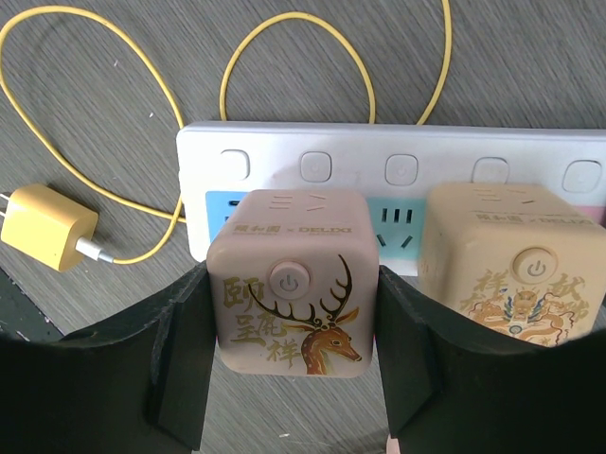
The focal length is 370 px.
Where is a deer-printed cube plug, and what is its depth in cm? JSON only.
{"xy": [289, 284], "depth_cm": 12.0}
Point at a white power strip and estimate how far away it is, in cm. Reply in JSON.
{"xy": [398, 170], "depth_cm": 18.1}
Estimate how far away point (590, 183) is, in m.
0.17
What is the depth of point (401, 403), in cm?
10.4
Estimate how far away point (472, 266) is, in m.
0.12
